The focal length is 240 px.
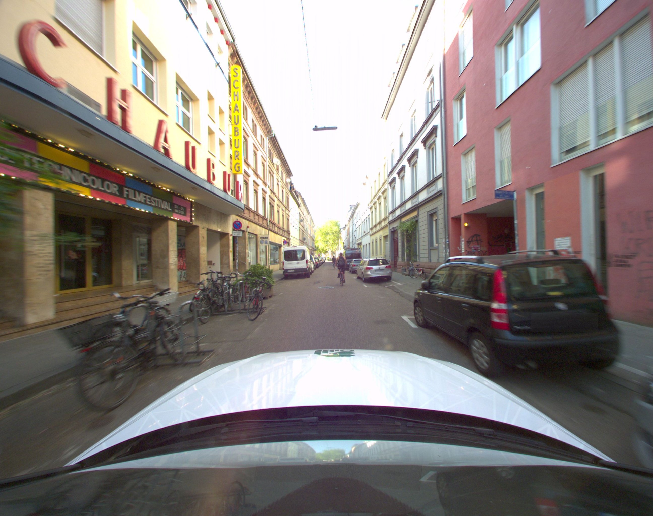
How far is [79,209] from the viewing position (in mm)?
7525

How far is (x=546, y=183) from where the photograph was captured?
254 inches

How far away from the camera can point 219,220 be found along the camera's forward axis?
13.2m

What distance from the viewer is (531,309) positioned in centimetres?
292

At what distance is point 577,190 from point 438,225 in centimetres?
728

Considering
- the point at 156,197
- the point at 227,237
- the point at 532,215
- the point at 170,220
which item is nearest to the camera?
the point at 532,215

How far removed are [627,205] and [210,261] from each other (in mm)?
16053

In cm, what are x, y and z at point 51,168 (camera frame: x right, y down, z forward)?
(-244, -76, 213)

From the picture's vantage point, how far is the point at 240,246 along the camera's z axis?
17853 mm

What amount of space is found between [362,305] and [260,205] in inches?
674

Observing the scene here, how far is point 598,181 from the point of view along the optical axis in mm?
5432

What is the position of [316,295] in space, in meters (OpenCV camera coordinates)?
(-0.57, 1.51, 9.53)

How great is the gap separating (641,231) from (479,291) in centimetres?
409

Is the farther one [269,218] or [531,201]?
[269,218]

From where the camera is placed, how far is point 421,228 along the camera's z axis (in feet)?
50.2

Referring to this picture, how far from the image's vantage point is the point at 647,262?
14.6 ft

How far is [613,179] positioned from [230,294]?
963 cm

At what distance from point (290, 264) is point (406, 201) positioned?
9.87 meters

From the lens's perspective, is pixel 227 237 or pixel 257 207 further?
pixel 257 207

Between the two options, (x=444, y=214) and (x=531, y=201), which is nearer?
(x=531, y=201)

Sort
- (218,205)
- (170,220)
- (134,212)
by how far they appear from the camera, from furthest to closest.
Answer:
1. (218,205)
2. (170,220)
3. (134,212)

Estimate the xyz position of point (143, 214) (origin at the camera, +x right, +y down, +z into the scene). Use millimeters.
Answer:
(-6252, -1381, 8150)

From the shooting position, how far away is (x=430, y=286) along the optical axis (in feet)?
16.1
